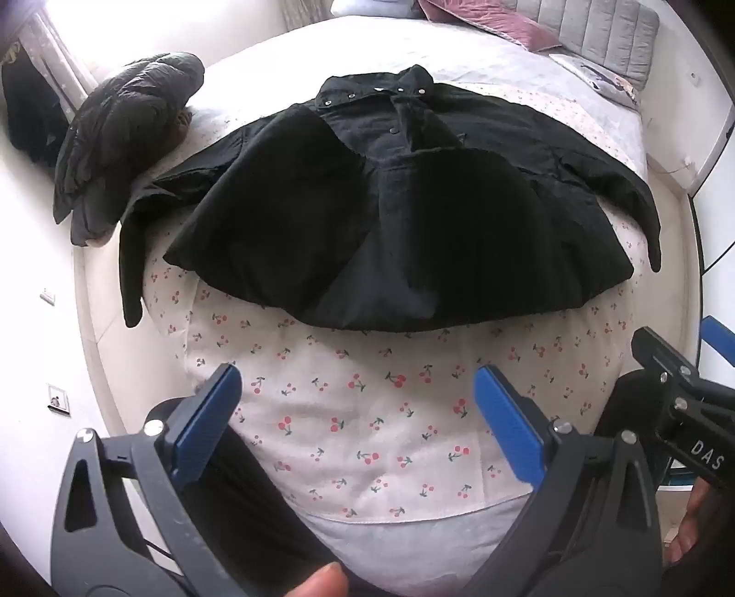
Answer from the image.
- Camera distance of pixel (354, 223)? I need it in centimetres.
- 25.9 centimetres or so.
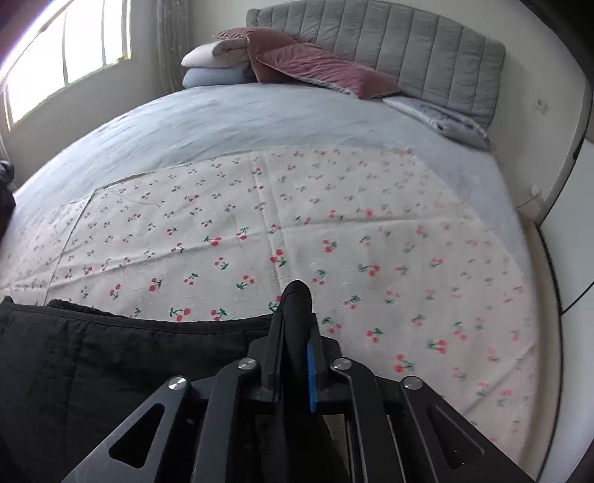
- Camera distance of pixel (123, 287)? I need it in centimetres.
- 15.1 centimetres or so.
